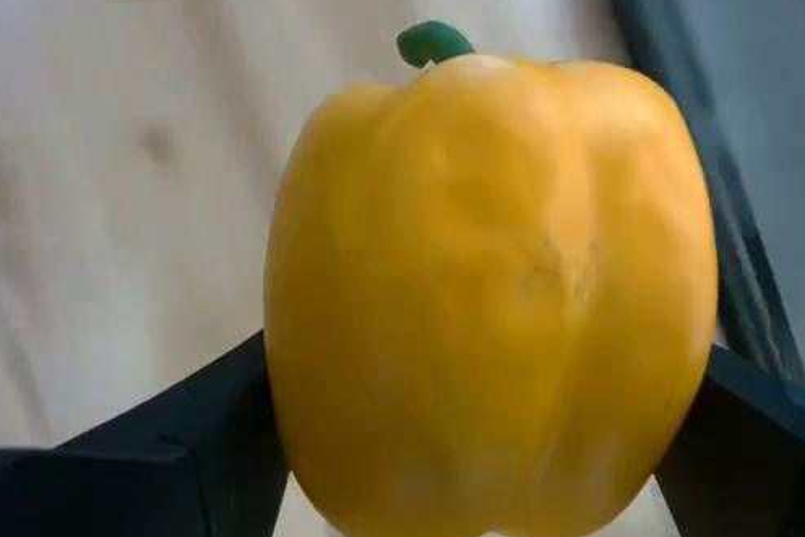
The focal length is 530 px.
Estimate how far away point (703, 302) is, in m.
0.077
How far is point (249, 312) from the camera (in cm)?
24.7
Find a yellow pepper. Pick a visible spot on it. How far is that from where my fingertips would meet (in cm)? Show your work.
Where the fingertips would meet: at (478, 348), depth ≈ 10.9 cm
Yellow pepper: at (489, 273), depth ≈ 6.9 cm
Forward = object depth - fingertip depth = 6.9 - 10.9 = -4.0 cm
Right of the fingertips ≈ -0.2 cm
Down from the fingertips ≈ -1.7 cm
Total distance = √(forward² + right² + down²) = √((-4.0)² + (-0.2)² + (-1.7)²) = 4.4 cm
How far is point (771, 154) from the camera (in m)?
1.585
